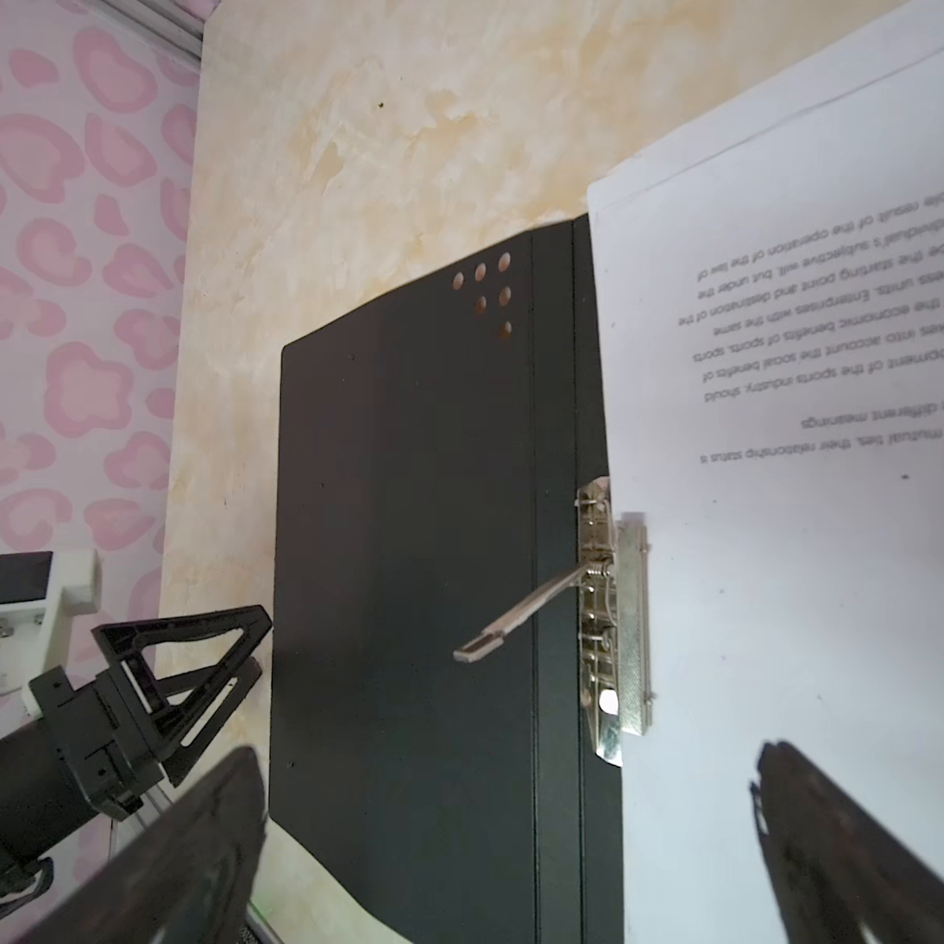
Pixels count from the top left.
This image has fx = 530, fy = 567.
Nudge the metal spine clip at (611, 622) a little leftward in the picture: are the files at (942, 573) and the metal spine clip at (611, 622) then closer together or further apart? further apart
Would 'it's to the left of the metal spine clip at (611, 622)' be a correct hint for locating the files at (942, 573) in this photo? no
